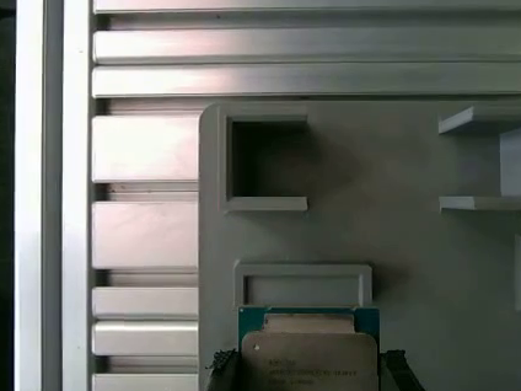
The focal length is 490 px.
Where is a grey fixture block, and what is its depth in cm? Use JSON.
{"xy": [509, 160], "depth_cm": 21.0}
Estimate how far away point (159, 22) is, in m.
0.230
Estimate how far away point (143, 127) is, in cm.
22.7
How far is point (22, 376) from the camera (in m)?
0.225
